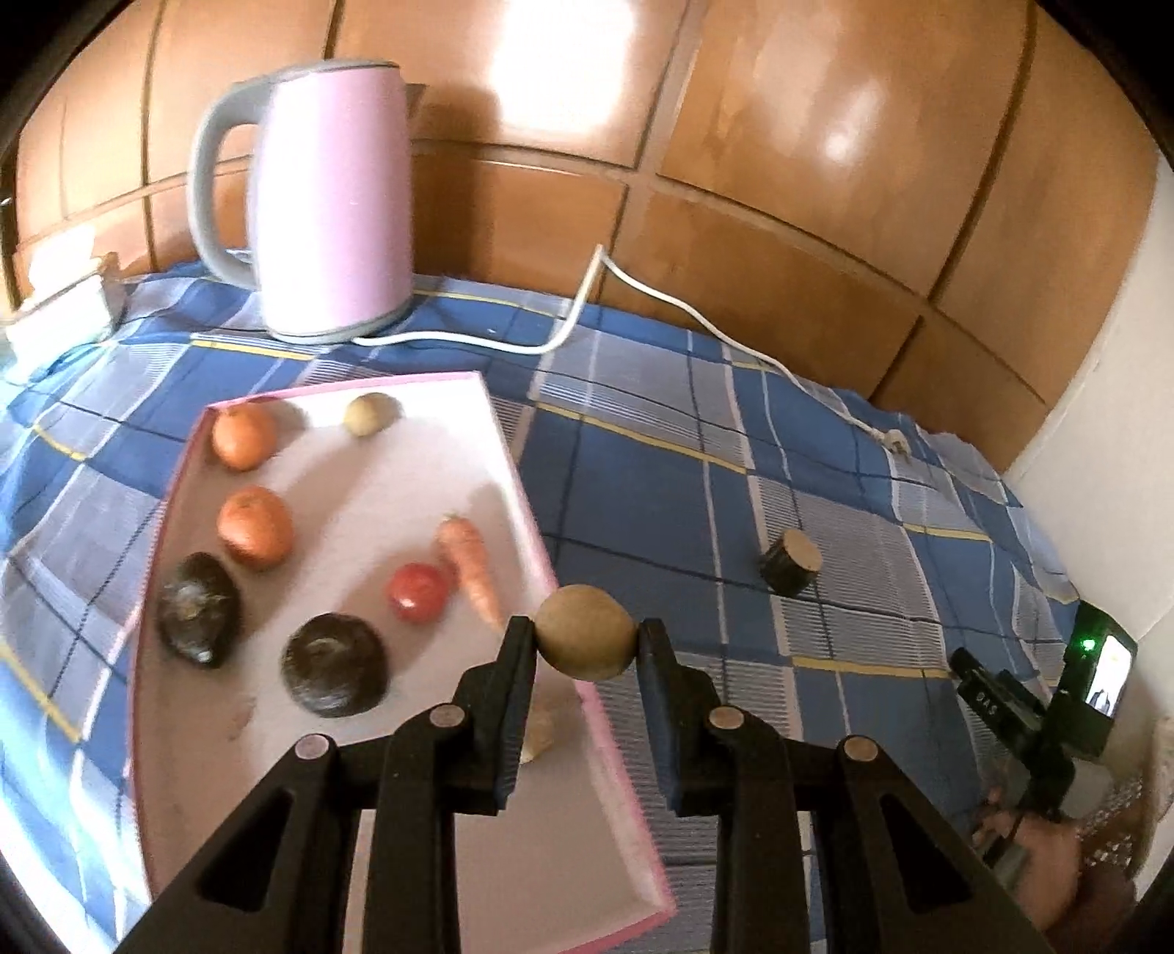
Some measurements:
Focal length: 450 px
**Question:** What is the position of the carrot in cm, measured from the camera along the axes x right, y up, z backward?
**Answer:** -5.0, -2.4, -19.6

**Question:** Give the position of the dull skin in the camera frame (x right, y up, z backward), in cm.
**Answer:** 0.1, -3.1, -10.9

